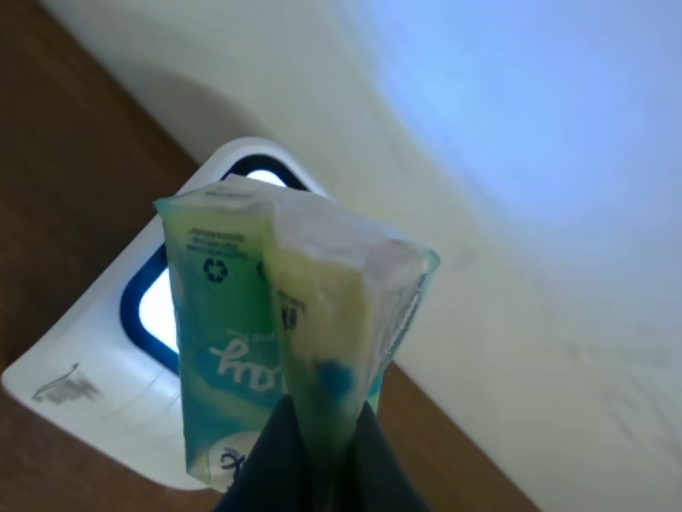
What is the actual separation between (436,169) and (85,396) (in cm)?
17.3

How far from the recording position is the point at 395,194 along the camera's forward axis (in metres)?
0.240

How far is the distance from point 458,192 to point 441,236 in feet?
0.101

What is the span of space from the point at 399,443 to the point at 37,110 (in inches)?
11.58

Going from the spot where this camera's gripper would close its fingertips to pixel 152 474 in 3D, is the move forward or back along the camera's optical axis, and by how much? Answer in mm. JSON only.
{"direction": "forward", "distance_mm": 92}

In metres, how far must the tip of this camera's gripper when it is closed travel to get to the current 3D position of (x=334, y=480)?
0.020

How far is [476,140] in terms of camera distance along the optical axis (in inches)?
8.02

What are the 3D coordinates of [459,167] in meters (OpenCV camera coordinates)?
(0.055, -0.041, 0.216)

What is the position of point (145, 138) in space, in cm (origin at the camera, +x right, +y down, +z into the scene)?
(-10.8, -6.5, 25.0)

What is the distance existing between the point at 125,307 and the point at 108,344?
0.013 meters

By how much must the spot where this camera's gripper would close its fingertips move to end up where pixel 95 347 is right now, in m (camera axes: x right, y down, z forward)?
(-0.075, -0.005, 0.050)

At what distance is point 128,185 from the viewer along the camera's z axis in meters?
0.234

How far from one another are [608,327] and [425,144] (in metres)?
0.140

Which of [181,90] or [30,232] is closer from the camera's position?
[30,232]

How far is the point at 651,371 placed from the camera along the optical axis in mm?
258

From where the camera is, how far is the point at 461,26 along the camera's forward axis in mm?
175

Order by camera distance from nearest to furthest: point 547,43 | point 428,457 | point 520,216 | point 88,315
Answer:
point 88,315
point 547,43
point 520,216
point 428,457

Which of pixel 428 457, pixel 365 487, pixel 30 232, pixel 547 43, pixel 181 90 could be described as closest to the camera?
pixel 365 487

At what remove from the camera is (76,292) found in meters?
0.201

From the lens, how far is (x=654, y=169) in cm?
18.6

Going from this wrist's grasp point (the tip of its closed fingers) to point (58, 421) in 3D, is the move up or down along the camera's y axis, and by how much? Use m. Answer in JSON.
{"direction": "down", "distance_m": 0.029}

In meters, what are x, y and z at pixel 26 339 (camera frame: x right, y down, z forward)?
(-0.129, 0.034, 0.183)

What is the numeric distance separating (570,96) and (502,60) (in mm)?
29

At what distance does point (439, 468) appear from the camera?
0.345m

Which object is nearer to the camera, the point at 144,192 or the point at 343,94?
the point at 343,94

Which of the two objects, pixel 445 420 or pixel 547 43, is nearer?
pixel 547 43

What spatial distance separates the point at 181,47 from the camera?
22.5 cm
